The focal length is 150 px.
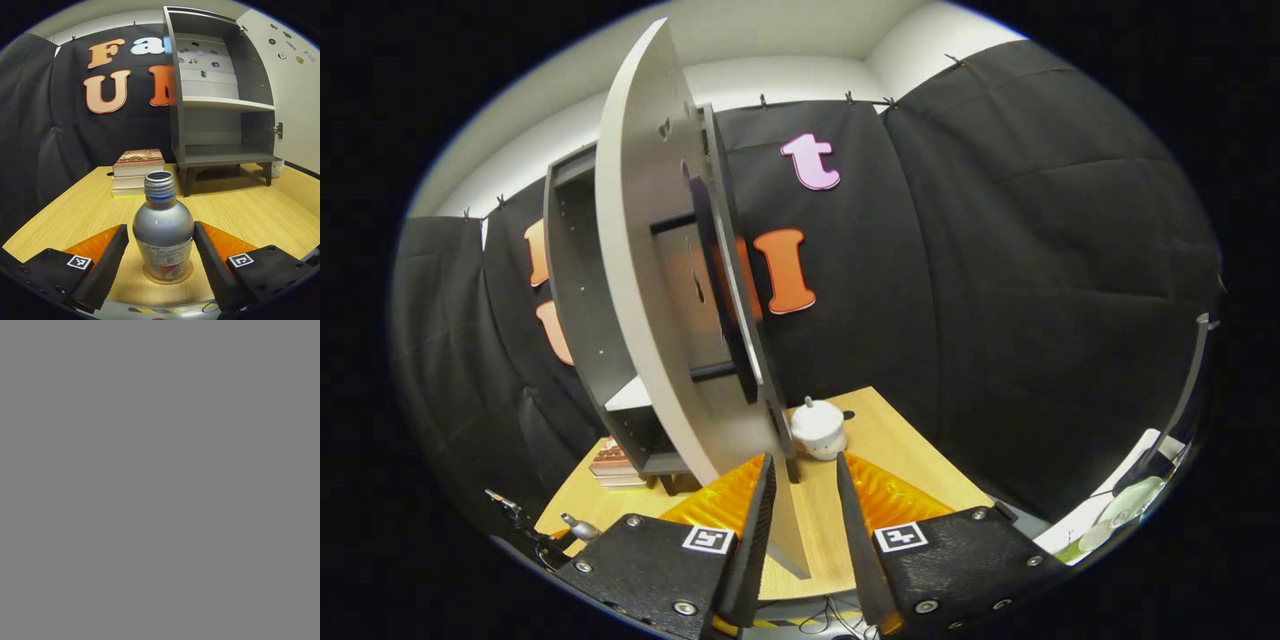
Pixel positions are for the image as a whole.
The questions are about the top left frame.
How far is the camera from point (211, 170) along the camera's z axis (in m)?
0.646

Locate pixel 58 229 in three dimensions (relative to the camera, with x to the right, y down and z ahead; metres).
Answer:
(-0.274, 0.212, 0.262)

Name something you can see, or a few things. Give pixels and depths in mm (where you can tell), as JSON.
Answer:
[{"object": "single grey open-fronted cabinet", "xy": [217, 93], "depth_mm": 581}, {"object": "light wooden table", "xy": [257, 209], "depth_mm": 318}, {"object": "white cabinet door", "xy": [315, 107]}]

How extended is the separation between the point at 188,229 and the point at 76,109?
3.134 ft

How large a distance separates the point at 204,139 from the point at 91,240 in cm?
60.7

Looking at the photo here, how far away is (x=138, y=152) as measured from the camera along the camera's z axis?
0.605 meters

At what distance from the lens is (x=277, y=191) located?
1.235 ft

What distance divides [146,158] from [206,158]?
0.210 metres

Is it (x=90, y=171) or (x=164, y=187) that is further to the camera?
(x=90, y=171)

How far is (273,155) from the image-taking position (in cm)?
37.5

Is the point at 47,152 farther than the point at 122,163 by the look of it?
Yes

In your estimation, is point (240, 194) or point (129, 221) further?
point (240, 194)

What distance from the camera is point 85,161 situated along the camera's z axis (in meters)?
0.852

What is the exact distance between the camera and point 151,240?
0.356 ft

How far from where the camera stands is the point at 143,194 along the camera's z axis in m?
0.473

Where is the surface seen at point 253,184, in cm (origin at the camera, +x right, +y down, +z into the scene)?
(36.5, 11.0, 45.9)

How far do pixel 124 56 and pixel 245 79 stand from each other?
0.723 meters

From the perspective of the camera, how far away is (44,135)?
652 millimetres
